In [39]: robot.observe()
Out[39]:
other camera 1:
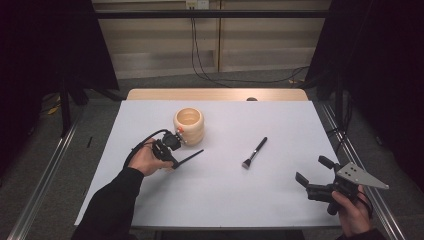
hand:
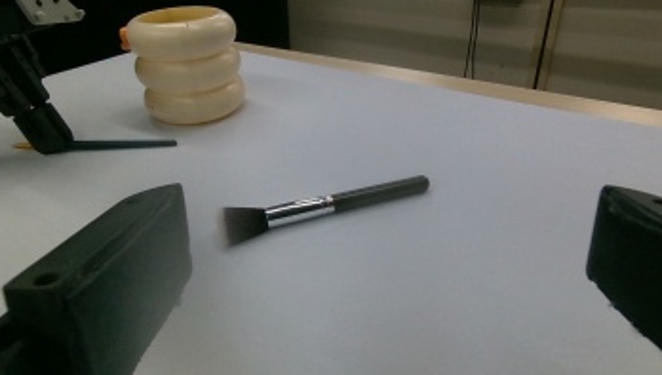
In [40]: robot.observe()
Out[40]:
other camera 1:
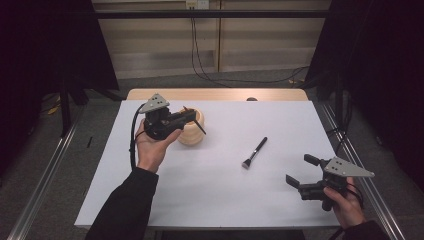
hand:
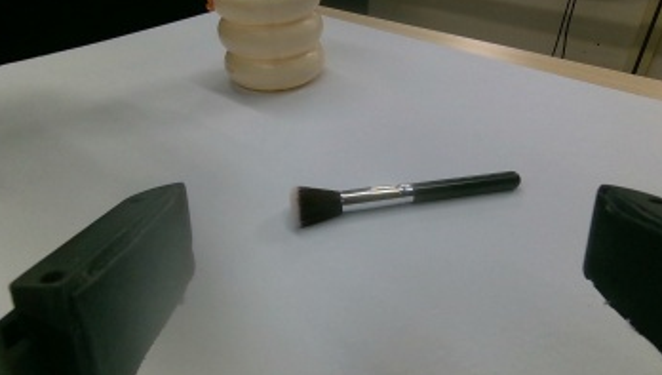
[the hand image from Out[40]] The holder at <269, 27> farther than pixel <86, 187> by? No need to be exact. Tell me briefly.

Estimated 0.06 meters.

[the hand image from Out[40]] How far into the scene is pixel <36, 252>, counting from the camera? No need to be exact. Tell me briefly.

0.25 meters or so.

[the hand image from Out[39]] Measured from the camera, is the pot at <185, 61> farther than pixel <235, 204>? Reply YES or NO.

YES

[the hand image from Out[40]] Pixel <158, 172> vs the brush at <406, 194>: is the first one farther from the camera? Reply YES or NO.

YES

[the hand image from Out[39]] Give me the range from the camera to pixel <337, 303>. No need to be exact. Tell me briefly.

That's 0.22 meters.

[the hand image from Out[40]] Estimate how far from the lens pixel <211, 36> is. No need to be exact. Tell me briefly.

About 0.55 meters from the camera.

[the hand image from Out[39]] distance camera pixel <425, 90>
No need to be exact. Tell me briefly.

Maybe 0.46 meters.

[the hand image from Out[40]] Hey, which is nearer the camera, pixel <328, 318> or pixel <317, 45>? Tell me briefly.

Pixel <328, 318>, by the look of it.

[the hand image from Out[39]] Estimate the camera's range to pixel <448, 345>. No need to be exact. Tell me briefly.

That's 0.20 meters.

